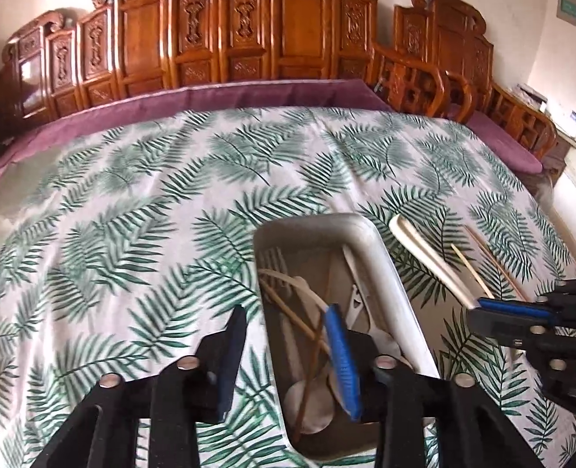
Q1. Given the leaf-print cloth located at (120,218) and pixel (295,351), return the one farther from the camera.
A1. The leaf-print cloth located at (120,218) is further away.

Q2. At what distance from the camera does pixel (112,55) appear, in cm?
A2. The camera is 82.5 cm from pixel (112,55).

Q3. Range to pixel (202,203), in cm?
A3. Looks like 34.4 cm.

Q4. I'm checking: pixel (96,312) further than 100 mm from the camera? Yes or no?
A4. yes

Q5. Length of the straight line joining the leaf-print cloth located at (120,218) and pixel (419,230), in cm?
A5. Estimated: 40.9 cm.

